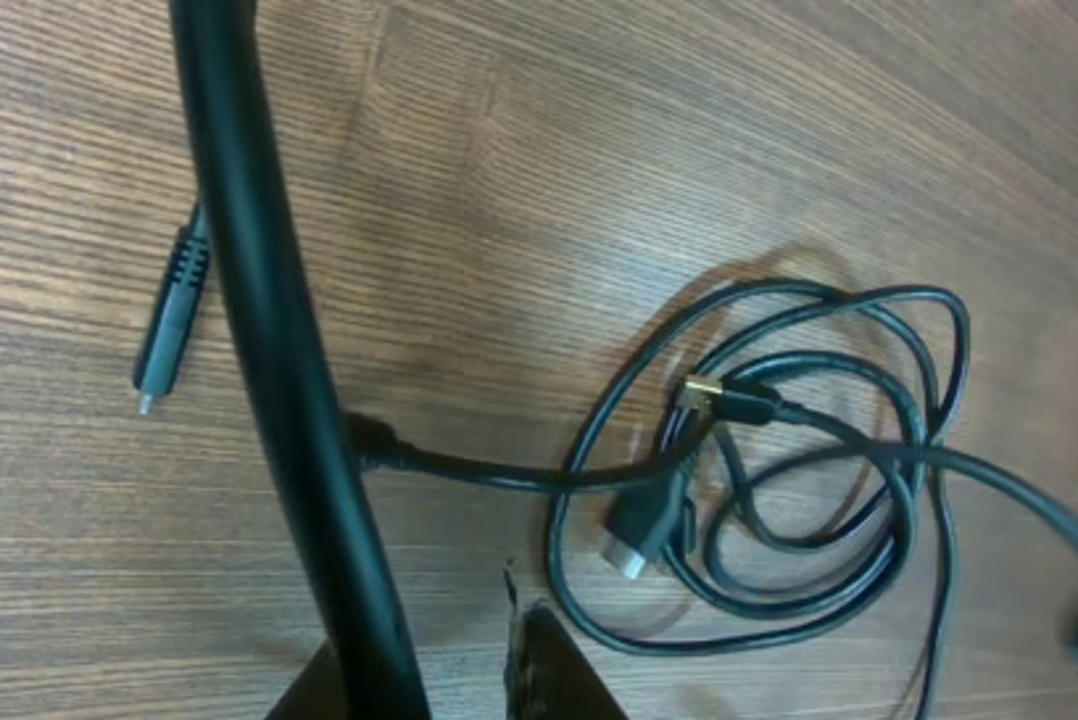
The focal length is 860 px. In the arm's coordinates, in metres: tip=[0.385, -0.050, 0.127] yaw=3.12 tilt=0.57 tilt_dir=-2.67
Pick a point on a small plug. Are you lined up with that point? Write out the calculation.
Small plug: at (156, 354)
Going straight down, the gripper lands at: (187, 375)
Gap right in the image ≈ -0.007 m
Gap up in the image ≈ 0.007 m
Image right, in the arm's axes = (cos(yaw), sin(yaw)) = (cos(3.12), sin(3.12)) = (-1.000, 0.022)
Image up, in the arm's axes = (-sin(yaw), cos(yaw)) = (-0.022, -1.000)
Move = gap right · image right + gap up · image up = -0.007 · (-1.000, 0.022) + 0.007 · (-0.022, -1.000) = (0.007, -0.007) m
New position = tip + move = (0.385, -0.050) + (0.007, -0.007) = (0.392, -0.057) m
Length of the move = √(0.007² + (-0.007)²) = 0.010 m
Lined up (within 0.02 m)? 0.010 < 0.02, so yes
